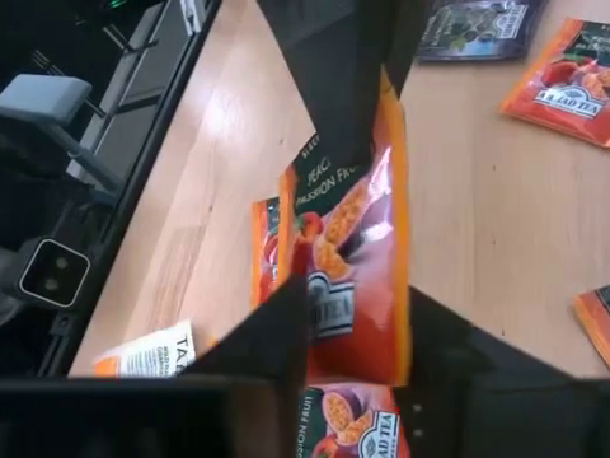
What's nearer the camera in this picture, point (x=454, y=419) or point (x=491, y=162)? Point (x=454, y=419)
Who's farther from the camera here, point (x=601, y=304) or point (x=163, y=398)? Point (x=601, y=304)
In this picture, how far from the camera is point (x=179, y=223) (mm)? A rough figure will do. 327 millimetres
What depth would a depth sensor at the camera report for point (x=493, y=174) (mm)? A rough figure will do. 234 millimetres
From this vantage point, how far off is point (x=399, y=79) (mm)? A rough figure will do. 111 millimetres
